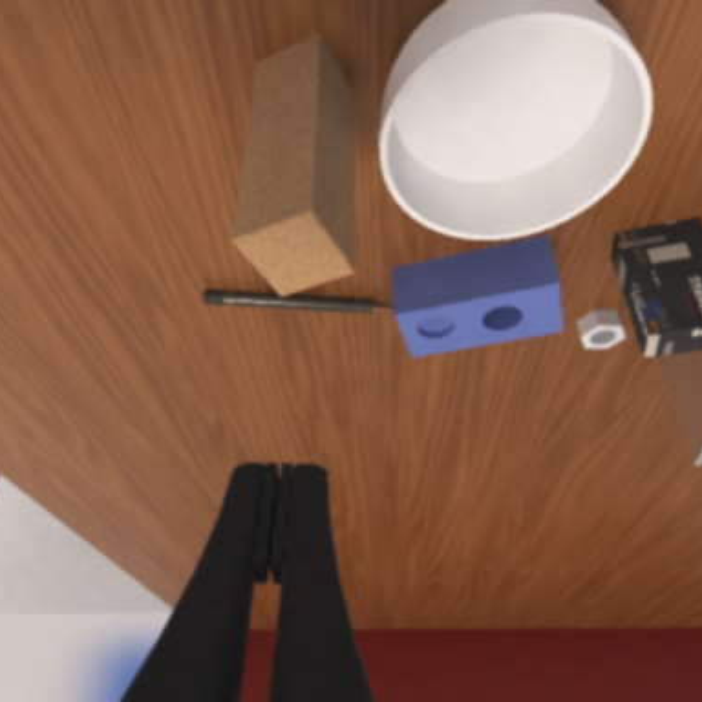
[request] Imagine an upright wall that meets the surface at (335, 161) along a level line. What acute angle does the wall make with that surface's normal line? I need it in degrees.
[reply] 90
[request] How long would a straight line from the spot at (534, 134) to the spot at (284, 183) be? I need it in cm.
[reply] 14
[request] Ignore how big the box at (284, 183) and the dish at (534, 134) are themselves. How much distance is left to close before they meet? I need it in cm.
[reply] 1
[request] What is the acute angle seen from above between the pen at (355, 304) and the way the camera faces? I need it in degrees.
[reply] 84
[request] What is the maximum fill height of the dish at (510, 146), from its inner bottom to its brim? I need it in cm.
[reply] 3
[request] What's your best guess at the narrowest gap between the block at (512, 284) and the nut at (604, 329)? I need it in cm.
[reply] 4
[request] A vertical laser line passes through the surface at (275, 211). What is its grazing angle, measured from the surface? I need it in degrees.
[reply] 0
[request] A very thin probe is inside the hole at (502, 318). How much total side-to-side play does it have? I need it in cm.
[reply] 2
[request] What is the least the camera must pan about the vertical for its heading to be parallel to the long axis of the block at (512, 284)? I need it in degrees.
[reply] 73
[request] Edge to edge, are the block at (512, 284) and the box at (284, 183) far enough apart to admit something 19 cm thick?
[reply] no
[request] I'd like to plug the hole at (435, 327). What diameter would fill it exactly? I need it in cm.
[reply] 2
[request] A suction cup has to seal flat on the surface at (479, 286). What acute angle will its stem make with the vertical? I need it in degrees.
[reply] 90
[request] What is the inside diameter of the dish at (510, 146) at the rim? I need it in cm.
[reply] 10
